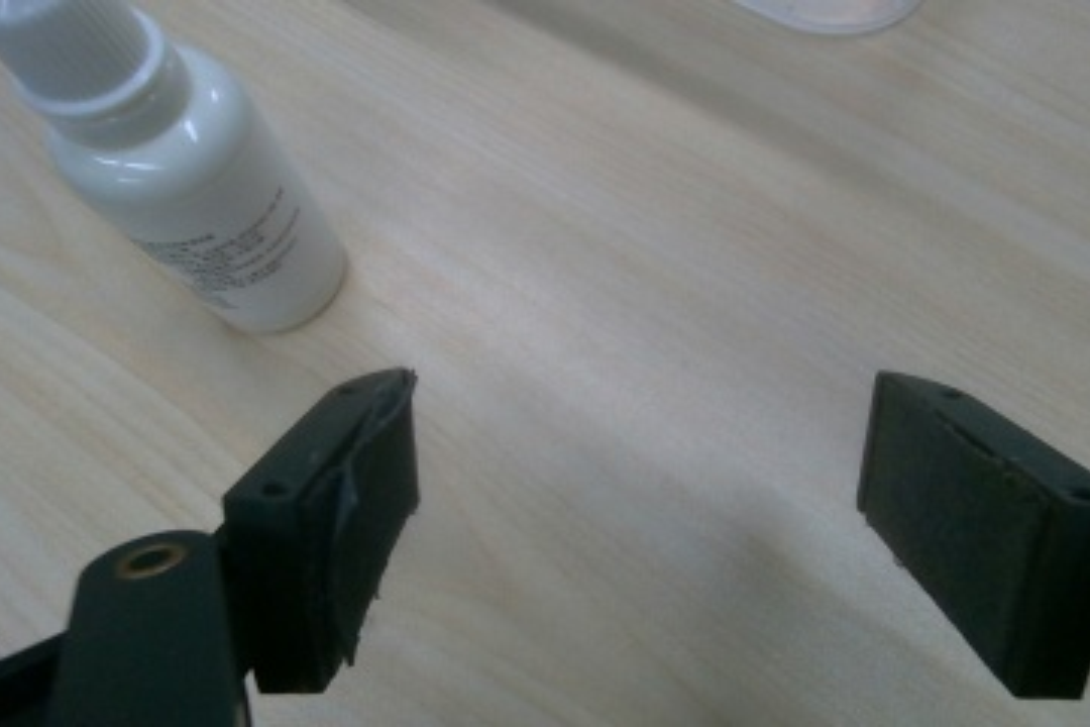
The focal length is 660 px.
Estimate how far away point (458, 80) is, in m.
0.165
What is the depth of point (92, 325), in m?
0.141
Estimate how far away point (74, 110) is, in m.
0.087
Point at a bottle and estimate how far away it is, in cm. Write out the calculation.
Location: (189, 168)
Opposite edges: (90, 205), (225, 71)
Apparent size = √((225 − 90)² + (205 − 71)²) = 190 px
Real size ≈ 2.9 cm
Depth = focal length × real size ÷ apparent size = 660 × 2.9 ÷ 190 = 10.1 cm
